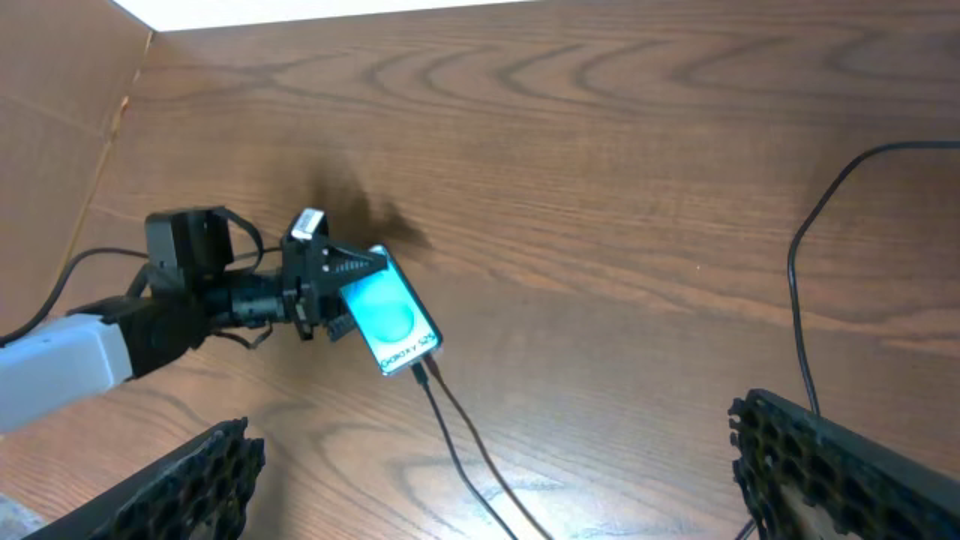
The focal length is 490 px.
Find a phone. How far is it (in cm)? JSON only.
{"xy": [395, 323], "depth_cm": 49.2}
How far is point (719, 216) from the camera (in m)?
0.459
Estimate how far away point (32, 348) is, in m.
0.332
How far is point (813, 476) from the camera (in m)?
0.069
